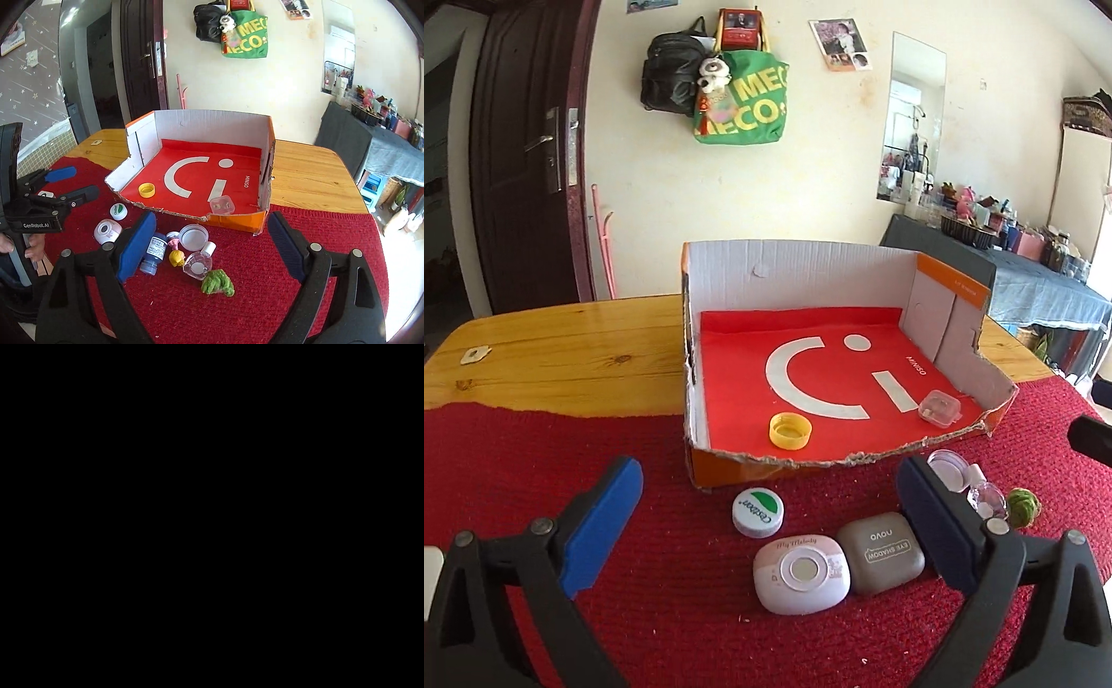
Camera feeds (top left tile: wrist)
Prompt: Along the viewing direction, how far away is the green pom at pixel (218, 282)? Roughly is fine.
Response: Around 15 cm

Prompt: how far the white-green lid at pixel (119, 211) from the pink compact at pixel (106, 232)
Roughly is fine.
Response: Around 5 cm

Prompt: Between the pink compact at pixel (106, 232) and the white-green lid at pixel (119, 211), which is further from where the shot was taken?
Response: The white-green lid

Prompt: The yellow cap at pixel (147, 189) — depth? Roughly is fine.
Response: Around 29 cm

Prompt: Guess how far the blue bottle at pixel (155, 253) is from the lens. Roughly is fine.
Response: Around 18 cm

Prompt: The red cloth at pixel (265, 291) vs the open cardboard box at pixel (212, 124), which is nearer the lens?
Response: The red cloth

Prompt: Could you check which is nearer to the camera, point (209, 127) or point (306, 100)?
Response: Point (209, 127)

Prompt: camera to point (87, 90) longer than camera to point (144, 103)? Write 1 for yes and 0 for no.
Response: 1

